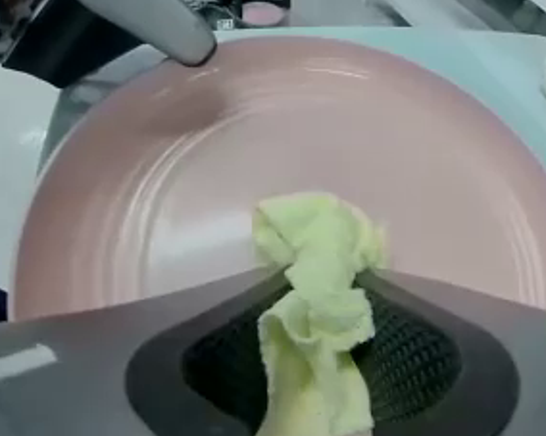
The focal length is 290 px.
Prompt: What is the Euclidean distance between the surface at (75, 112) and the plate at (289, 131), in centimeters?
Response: Just about 12.8 centimeters.

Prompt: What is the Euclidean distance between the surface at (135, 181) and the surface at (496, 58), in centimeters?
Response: Just about 34.9 centimeters.

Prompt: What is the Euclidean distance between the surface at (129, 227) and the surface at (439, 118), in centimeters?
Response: Just about 17.9 centimeters.

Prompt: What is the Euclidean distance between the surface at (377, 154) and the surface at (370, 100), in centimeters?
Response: Just about 3.7 centimeters.

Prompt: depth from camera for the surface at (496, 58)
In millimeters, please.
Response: Approximately 221 millimeters.

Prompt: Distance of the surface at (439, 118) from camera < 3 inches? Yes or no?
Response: No.

